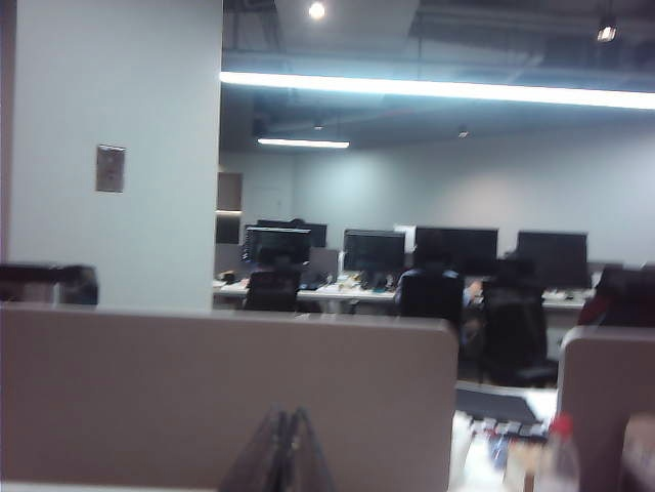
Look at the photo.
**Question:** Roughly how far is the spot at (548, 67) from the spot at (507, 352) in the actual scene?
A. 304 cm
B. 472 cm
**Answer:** A. 304 cm

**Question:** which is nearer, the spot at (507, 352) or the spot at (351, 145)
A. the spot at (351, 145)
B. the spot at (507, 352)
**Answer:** B. the spot at (507, 352)

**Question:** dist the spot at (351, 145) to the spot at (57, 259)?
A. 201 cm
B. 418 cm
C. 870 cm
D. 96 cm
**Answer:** B. 418 cm

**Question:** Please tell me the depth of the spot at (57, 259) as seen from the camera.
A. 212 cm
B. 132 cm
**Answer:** A. 212 cm

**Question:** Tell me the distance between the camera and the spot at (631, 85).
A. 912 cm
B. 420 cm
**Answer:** B. 420 cm

